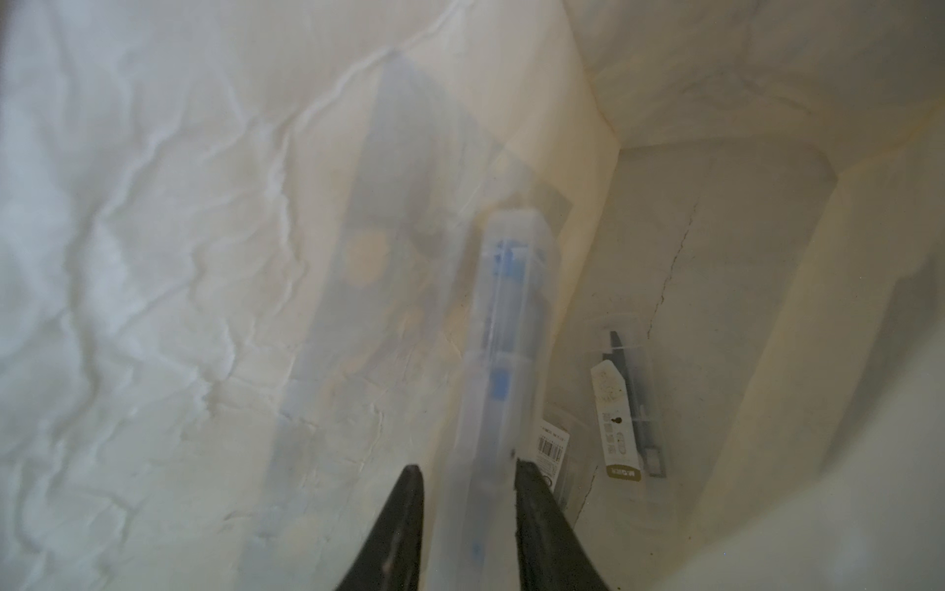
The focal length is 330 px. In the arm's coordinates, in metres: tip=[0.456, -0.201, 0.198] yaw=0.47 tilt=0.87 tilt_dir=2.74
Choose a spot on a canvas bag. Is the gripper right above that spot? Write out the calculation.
Canvas bag: at (153, 256)
Going straight down, the gripper lands at: (621, 403)
Offset right in the image ≈ -0.022 m
Offset up in the image ≈ 0.052 m
Image right, in the arm's axes = (cos(yaw), sin(yaw)) = (cos(0.47), sin(0.47)) = (0.892, 0.453)
Image up, in the arm's axes = (-sin(yaw), cos(yaw)) = (-0.453, 0.892)
Move = offset right × image right + offset up × image up = -0.022 × (0.892, 0.453) + 0.052 × (-0.453, 0.892) = (-0.043, 0.036) m
Goal = tip + move = (0.456, -0.201) + (-0.043, 0.036) = (0.413, -0.165) m
Distance to move = √((-0.043)² + 0.036²) = 0.056 m
Lined up (within 0.02 m)? 0.056 ≥ 0.02, so no
